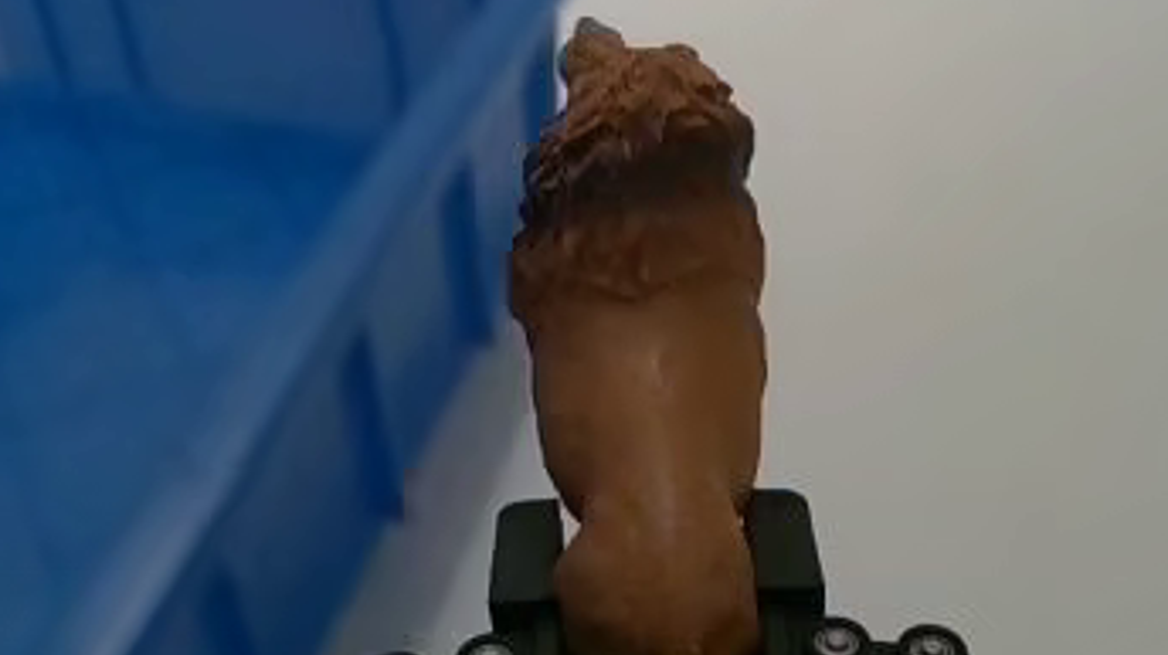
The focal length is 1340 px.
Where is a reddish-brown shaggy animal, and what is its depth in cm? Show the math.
Pixel: (640, 246)
Edges: (538, 421), (758, 415)
Size in pixels = sqrt((758 - 538)^2 + (421 - 415)^2) = 220 px
Actual size ≈ 2.7 cm
Depth = focal length * actual size / size in pixels = 1340 * 2.7 / 220 = 16.4 cm
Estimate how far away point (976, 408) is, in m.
0.268
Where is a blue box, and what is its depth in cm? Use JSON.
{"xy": [151, 130], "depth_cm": 33.8}
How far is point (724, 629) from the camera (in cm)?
15.0
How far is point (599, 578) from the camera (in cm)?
15.3
